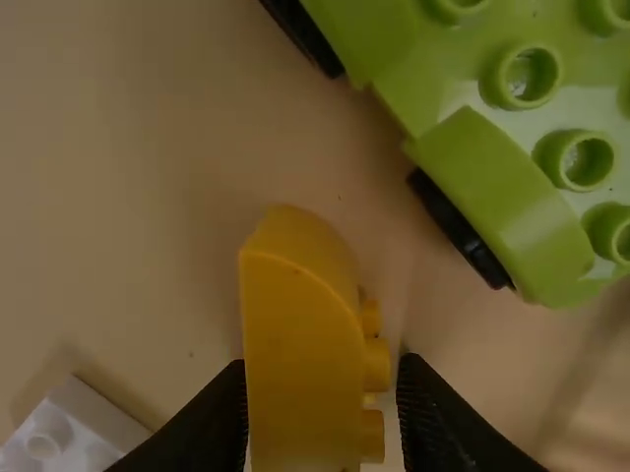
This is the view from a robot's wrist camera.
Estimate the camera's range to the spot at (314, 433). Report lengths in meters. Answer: 0.067m
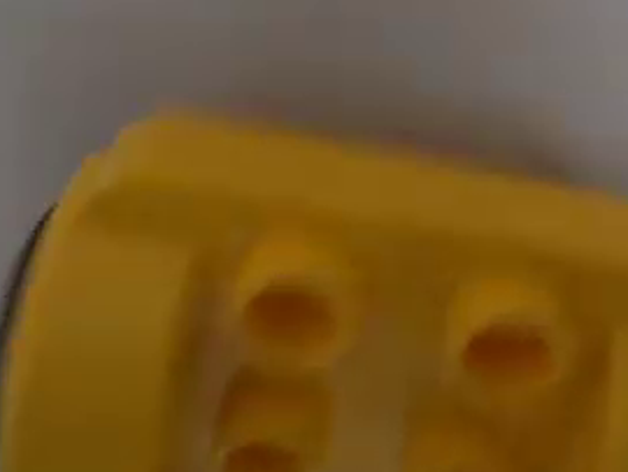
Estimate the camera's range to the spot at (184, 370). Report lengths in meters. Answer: 0.069m
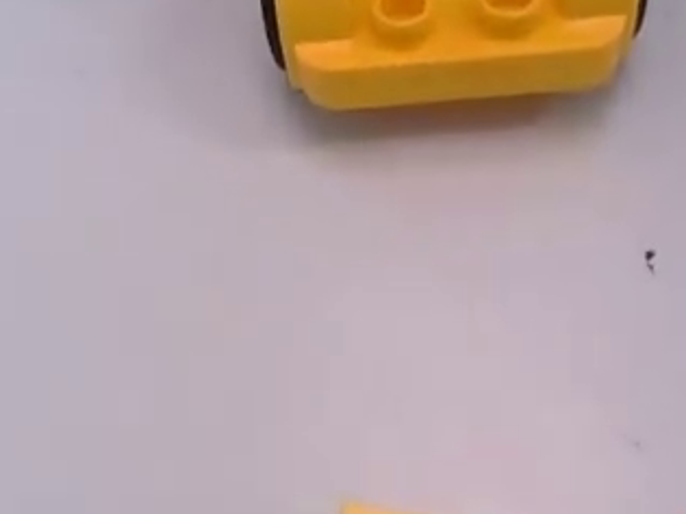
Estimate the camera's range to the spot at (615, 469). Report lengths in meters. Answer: 0.116m
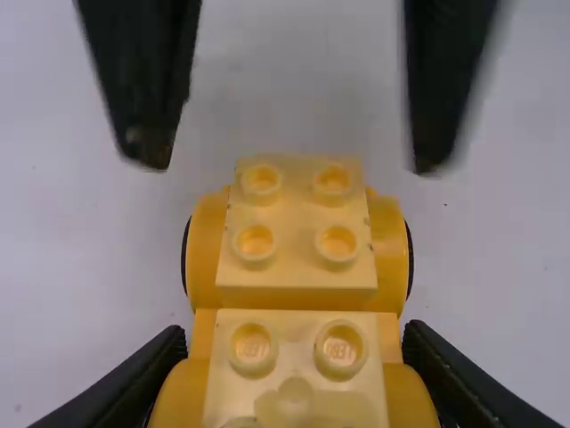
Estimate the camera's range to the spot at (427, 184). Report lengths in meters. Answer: 0.137m
